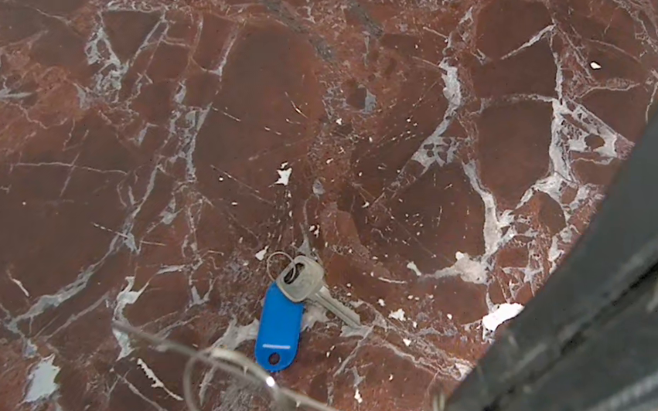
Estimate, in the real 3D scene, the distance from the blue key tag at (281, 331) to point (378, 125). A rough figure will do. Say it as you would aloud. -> Fourteen centimetres.
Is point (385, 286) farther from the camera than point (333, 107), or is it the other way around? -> Point (333, 107).
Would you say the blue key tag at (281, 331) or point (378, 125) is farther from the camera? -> Point (378, 125).
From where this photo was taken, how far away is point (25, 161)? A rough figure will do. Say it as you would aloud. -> Thirty-six centimetres.
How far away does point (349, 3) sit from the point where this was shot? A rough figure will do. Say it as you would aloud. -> Forty centimetres.
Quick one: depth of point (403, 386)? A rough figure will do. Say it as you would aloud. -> Twenty-eight centimetres.
